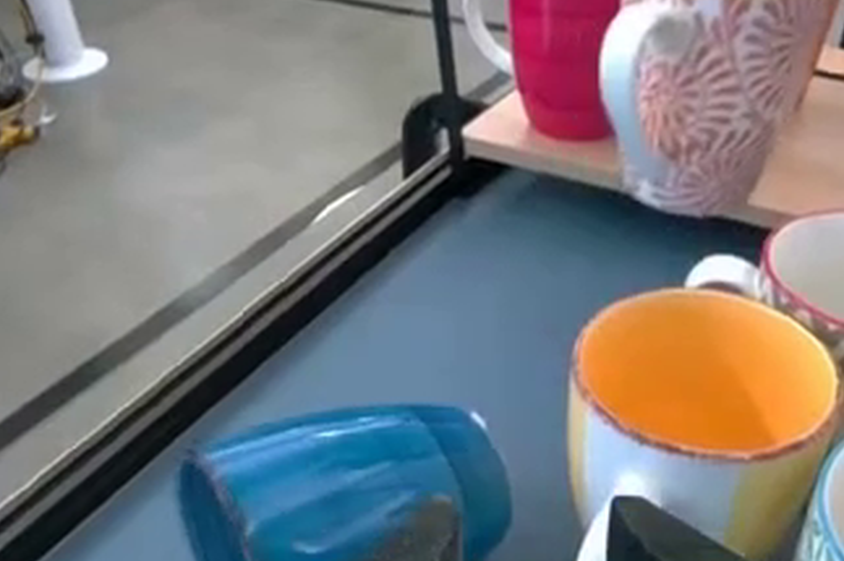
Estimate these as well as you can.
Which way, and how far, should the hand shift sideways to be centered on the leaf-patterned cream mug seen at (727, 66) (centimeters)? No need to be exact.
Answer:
10 cm to the right.
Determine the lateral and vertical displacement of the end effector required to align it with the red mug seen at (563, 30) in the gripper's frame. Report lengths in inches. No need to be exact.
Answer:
2 in to the right, 3 in up.
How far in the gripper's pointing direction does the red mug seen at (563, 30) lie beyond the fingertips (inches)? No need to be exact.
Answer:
17 in.
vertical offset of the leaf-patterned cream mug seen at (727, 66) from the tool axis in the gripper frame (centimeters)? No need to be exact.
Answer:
6 cm up.
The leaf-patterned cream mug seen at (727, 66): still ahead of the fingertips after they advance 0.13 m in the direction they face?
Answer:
Yes.
